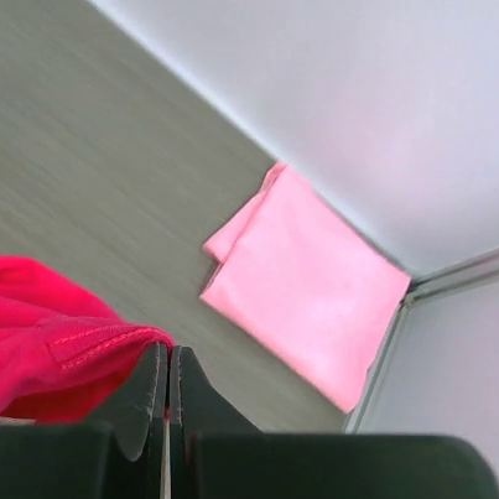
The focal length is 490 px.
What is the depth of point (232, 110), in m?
0.658
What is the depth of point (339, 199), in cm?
69.2
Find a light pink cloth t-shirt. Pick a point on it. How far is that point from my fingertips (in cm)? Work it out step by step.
Where the fingertips would meet: pixel (169, 355), depth ≈ 14.9 cm
Light pink cloth t-shirt: pixel (299, 281), depth ≈ 59.4 cm
Forward = object depth - fingertip depth = 59.4 - 14.9 = 44.5 cm
Right of the fingertips ≈ 15.0 cm
Down from the fingertips ≈ -3.6 cm
Total distance = √(forward² + right² + down²) = √(44.5² + 15.0² + (-3.6)²) = 47.1 cm
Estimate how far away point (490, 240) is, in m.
0.618
